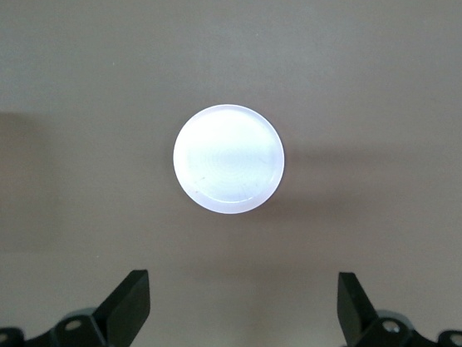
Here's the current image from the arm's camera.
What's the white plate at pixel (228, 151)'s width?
18.5 centimeters.
